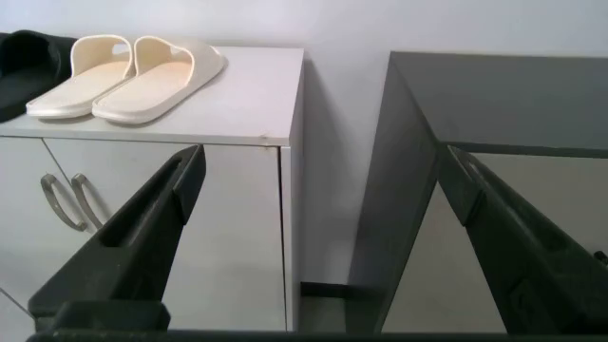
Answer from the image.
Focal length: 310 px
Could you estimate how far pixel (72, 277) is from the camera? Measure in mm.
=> Estimated at 67 mm.
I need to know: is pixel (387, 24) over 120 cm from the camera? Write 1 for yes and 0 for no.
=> 0
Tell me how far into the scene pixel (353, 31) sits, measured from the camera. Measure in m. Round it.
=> Approximately 0.61 m.
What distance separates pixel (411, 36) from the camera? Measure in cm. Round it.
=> Pixel (411, 36) sits about 61 cm away.
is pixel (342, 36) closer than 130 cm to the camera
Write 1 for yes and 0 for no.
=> 1
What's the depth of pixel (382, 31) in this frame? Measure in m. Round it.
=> I'd estimate 0.61 m.
